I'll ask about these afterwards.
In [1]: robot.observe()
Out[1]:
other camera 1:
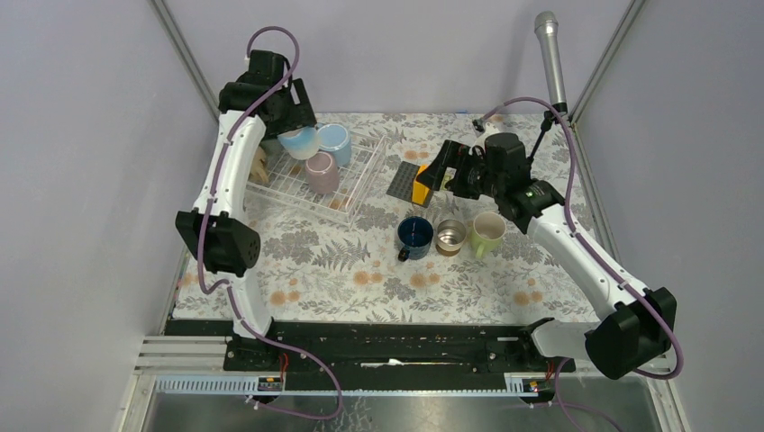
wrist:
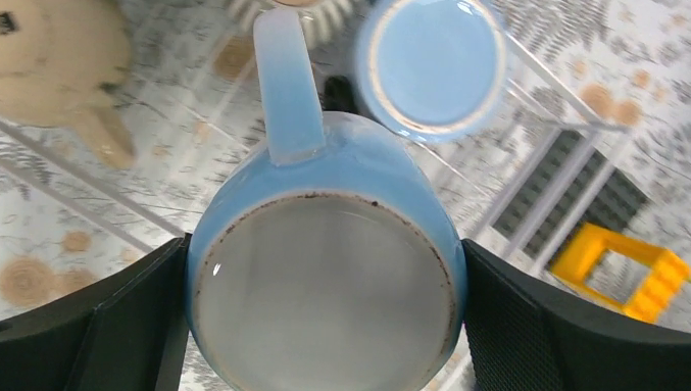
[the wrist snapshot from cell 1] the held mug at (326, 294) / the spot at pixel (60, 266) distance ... 362 mm
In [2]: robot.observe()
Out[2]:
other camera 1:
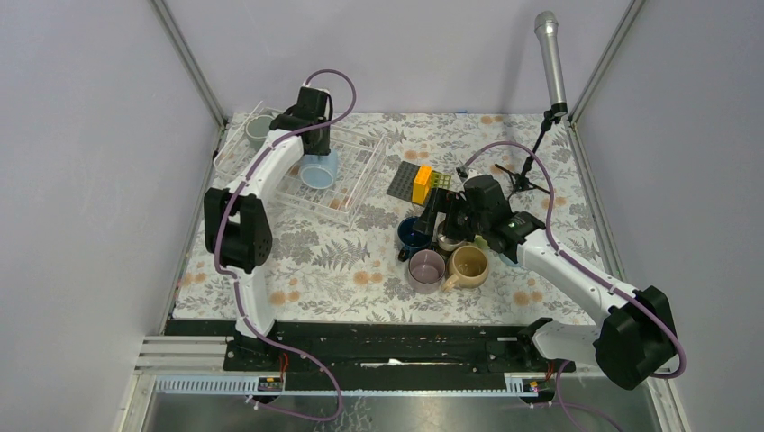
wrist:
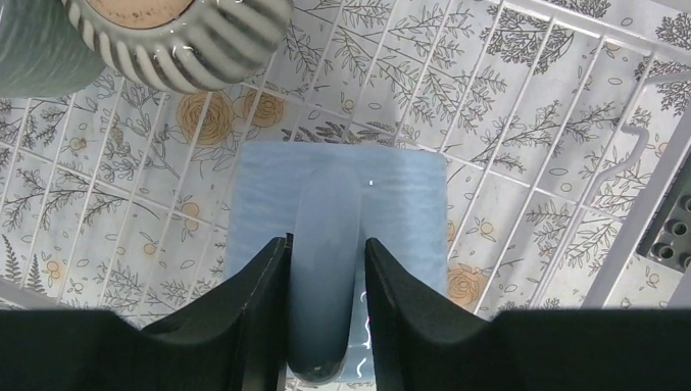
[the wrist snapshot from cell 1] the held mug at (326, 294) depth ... 111 mm
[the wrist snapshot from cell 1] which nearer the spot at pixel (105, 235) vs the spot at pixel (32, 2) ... The spot at pixel (32, 2)
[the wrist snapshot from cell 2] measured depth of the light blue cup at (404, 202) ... 161 mm
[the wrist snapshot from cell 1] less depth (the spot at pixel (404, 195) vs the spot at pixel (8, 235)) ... The spot at pixel (404, 195)
